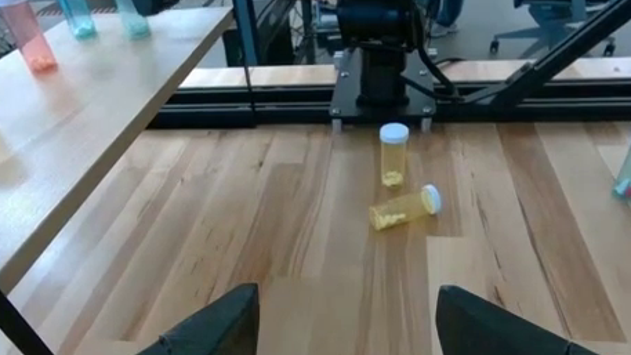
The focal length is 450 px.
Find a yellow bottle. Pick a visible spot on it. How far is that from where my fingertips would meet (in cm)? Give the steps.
Where the fingertips would meet: pixel (357, 307), depth ≈ 11.0 cm
Yellow bottle: pixel (416, 205), depth ≈ 40.8 cm
Ahead = object depth - fingertip depth = 40.8 - 11.0 = 29.8 cm
Right of the fingertips ≈ 8.1 cm
Down from the fingertips ≈ -4.1 cm
Distance = sqrt(ahead^2 + right^2 + down^2) = sqrt(29.8^2 + 8.1^2 + (-4.1)^2) = 31.2 cm
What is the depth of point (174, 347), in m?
0.071
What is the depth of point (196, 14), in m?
0.457
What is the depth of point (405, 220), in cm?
40.7
